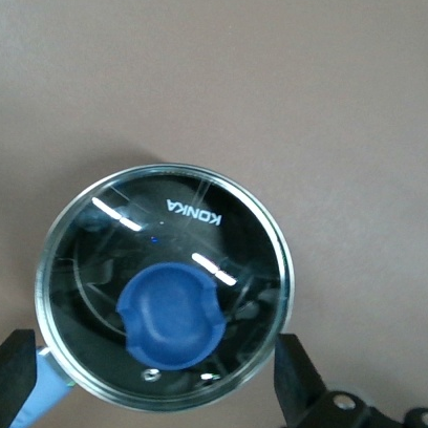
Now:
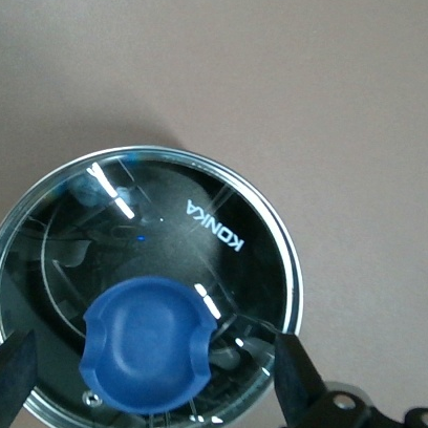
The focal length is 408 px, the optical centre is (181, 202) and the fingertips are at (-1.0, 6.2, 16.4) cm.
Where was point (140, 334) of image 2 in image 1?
[165, 311]
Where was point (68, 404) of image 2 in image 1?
[137, 389]
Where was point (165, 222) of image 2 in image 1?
[166, 224]
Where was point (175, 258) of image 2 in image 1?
[185, 249]
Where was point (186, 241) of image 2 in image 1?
[188, 233]
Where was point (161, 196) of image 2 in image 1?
[155, 204]
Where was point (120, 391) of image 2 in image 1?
[164, 357]
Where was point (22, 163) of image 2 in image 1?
[37, 216]
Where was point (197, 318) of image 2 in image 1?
[199, 283]
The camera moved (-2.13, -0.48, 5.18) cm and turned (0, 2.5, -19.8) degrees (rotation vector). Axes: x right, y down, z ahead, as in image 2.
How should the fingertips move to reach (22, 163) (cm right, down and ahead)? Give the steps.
Same point in image 1: (37, 216)
Lens distortion: small
Without the rotation = (37, 216) rotated by (0, -2.5, 19.8) degrees = (21, 163)
Disparity in x = 21 - 22 = -1 px, too small to triangulate
Depth by eye ~ 28.3 cm
Right of the camera = (x - centre x) * depth / focal length = (22 - 181) * 28.3 / 408 = -11.0 cm
Down from the camera = (y - centre y) * depth / focal length = (163 - 202) * 28.3 / 408 = -2.7 cm
From the fingertips = (right, down, depth) - fingertips = (-11.0, -2.7, 28.3) - (-1.0, 6.2, 16.4) = (-10.0, -8.9, 11.9) cm
Between the fingers? no
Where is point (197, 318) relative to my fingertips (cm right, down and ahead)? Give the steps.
Same point in image 1: (199, 283)
Lens distortion: small
Without the rotation = (199, 283) rotated by (0, -2.5, 19.8) degrees = (153, 281)
Disparity in x = 153 - 197 = -44 px
Pixels from centre = 153 - 181 = -28 px
Depth = (focal length * move right - pixels from centre * move ahead) / disparity = (408 * (-2.13) - (-28) * 5.18) / (-44) = (-869.04 - (-145.04)) / (-44) = -724 / (-44) = 16.5 cm
Right of the camera = (x - centre x) * depth / focal length = (197 - 181) * 16.5 / 408 = 0.6 cm
Down from the camera = (y - centre y) * depth / focal length = (318 - 202) * 16.5 / 408 = 4.7 cm
From the fingertips = (right, down, depth) - fingertips = (0.6, 4.7, 16.5) - (-1.0, 6.2, 16.4) = (1.6, -1.5, 0.1) cm
Between the fingers? maybe
